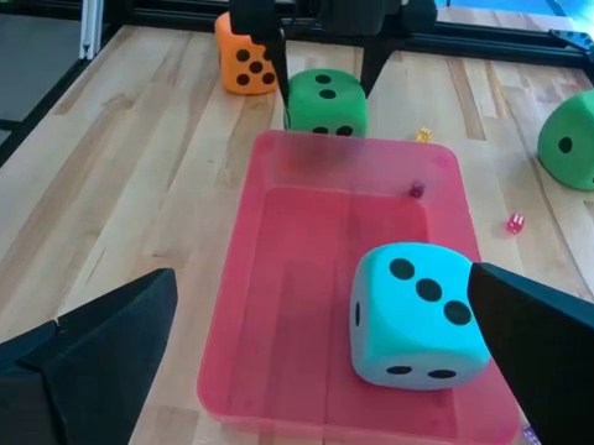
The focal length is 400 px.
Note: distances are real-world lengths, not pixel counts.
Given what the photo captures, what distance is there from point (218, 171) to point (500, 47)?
0.48m

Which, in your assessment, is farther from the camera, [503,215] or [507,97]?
[507,97]

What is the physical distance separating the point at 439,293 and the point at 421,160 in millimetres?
166

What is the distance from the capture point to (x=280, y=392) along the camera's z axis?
0.29 metres

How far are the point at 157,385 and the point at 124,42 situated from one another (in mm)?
527

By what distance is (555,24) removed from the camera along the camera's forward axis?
2.192 ft

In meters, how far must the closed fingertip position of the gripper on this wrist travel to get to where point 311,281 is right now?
0.25

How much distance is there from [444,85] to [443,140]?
12.4cm

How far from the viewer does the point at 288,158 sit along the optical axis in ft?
1.30

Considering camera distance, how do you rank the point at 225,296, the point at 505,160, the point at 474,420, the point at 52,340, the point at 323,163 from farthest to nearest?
the point at 505,160 > the point at 323,163 > the point at 225,296 > the point at 474,420 > the point at 52,340

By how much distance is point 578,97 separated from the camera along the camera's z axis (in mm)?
418

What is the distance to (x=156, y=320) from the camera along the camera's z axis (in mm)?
94

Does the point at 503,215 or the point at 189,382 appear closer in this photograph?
the point at 189,382

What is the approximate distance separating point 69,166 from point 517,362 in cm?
45.9

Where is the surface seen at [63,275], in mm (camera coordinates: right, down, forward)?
(-202, 45, 344)

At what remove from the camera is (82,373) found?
0.220ft

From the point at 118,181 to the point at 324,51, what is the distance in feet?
1.22

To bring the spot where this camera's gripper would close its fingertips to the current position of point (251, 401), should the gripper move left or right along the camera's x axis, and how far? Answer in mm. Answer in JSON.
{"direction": "left", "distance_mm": 42}

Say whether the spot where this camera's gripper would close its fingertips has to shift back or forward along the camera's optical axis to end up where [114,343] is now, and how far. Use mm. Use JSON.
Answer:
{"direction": "back", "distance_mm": 33}

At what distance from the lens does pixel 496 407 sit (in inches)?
11.50

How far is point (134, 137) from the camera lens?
0.46 metres

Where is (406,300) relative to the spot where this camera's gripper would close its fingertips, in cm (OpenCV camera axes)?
(5.9, 3.1, 14.3)

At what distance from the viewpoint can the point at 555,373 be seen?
78 mm

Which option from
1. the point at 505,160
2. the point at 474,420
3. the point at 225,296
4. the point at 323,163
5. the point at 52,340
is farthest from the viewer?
the point at 505,160

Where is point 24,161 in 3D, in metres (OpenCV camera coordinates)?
(-0.296, -0.066, 0.430)

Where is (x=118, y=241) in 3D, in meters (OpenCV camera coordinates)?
(-0.165, 0.018, 0.370)
